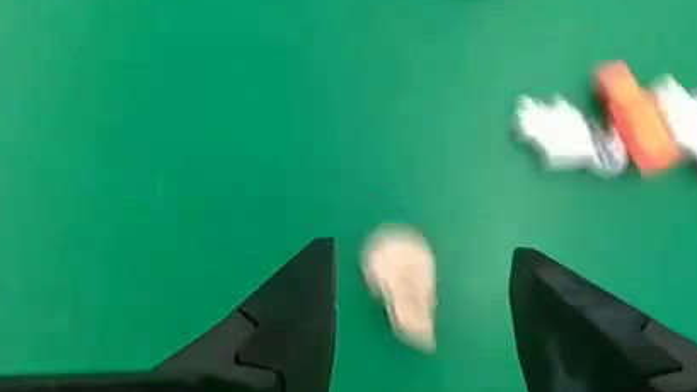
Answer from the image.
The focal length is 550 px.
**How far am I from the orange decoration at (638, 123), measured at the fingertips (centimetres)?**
13.3

